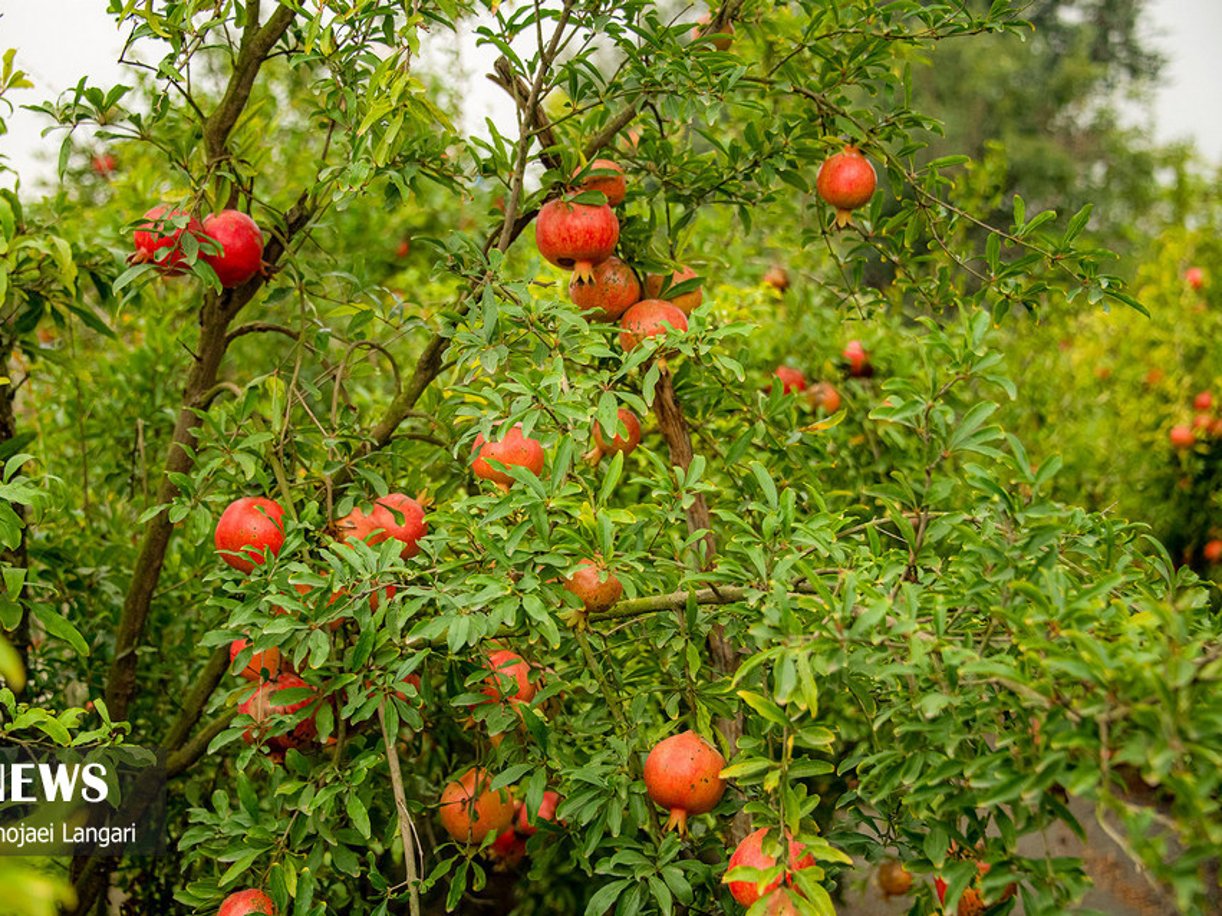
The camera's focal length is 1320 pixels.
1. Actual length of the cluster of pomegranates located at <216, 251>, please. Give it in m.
0.15 meters.
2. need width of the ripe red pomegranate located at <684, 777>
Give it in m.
0.08 meters.
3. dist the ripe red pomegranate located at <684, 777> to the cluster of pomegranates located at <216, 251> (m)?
0.79 meters.
